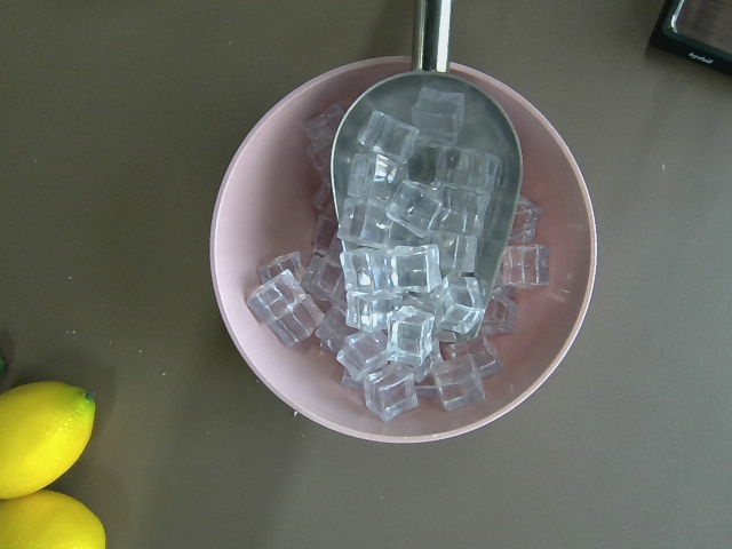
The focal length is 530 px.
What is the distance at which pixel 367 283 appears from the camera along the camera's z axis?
0.283 meters

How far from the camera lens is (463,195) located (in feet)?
0.914

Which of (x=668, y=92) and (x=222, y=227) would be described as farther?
(x=668, y=92)

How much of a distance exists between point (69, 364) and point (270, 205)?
20.1 centimetres

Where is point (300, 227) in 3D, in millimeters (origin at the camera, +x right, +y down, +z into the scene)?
(-44, -30, 348)

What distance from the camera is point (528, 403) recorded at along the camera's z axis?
364mm

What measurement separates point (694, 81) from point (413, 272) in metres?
0.248

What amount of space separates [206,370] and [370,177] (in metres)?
0.192

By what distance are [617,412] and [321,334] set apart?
210 millimetres

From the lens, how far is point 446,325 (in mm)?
278

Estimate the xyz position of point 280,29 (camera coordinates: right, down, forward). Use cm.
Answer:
(-6.1, -17.1, 37.2)

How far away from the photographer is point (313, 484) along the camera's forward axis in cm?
37.3

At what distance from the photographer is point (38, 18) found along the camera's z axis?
1.253ft

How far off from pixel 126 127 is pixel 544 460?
1.234 ft

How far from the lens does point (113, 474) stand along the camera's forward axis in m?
0.381

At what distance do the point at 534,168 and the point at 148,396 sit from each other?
0.302m

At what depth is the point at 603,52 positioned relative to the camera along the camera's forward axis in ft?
1.175

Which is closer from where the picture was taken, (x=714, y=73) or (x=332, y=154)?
(x=332, y=154)

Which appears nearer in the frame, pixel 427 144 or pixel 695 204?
pixel 427 144

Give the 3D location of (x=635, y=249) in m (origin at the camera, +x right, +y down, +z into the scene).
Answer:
(0.181, -0.016, 0.358)

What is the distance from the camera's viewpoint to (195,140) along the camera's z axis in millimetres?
376
